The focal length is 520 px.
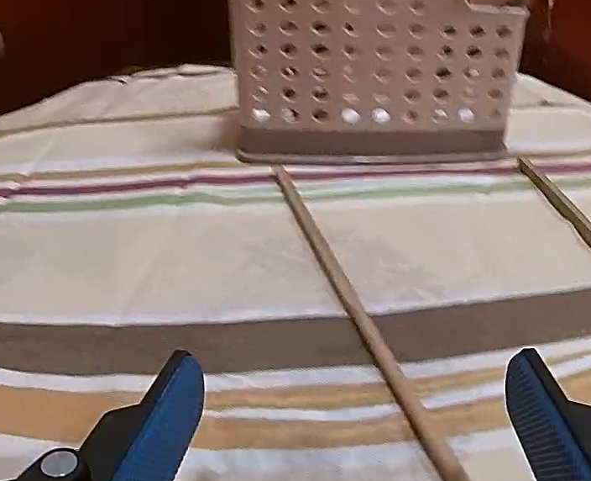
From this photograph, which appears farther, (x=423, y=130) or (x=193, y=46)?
(x=193, y=46)

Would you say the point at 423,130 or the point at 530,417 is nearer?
the point at 530,417

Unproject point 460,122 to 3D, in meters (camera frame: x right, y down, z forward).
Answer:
(0.106, -0.077, 0.317)

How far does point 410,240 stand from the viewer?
0.862 feet

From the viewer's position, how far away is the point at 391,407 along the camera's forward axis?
0.589 feet

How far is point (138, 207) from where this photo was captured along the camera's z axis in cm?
29.9

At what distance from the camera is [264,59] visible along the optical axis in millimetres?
300

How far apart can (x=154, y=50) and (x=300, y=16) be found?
2.704 ft

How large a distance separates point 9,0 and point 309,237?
2.385 ft

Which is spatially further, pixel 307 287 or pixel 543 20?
pixel 543 20

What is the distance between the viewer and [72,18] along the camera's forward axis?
0.80 metres

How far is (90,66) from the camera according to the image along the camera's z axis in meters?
0.87

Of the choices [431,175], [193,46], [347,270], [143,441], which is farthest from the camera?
[193,46]

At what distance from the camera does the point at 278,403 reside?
0.18m

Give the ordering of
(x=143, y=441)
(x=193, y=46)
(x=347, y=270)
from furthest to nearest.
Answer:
1. (x=193, y=46)
2. (x=347, y=270)
3. (x=143, y=441)

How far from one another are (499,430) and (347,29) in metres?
0.23

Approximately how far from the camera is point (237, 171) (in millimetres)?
330

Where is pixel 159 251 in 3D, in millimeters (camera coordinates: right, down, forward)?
(-71, 6, 263)

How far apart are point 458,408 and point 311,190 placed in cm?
16.6

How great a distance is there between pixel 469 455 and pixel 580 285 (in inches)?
4.53

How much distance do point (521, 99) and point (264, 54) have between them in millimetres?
291

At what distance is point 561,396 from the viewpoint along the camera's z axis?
0.297 ft

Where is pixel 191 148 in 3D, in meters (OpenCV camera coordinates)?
(-0.075, -0.065, 0.361)
